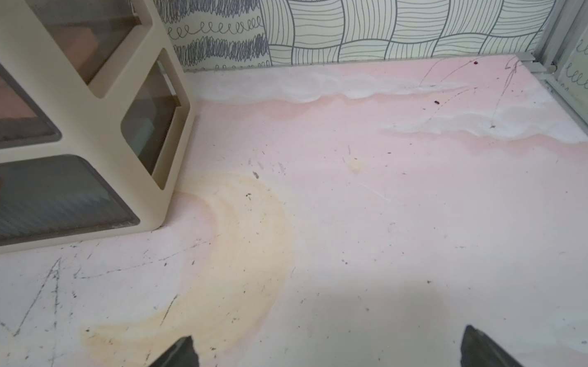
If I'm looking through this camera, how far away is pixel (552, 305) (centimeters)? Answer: About 14.9 centimeters from the camera.
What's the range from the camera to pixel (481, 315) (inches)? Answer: Roughly 6.0 inches from the viewpoint.
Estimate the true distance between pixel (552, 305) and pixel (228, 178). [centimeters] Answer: Close to 25.2 centimeters.
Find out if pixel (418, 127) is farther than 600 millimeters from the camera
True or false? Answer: False
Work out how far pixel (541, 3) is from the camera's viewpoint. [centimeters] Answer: Around 32.9 centimeters.
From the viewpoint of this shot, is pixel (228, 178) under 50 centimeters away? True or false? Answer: True
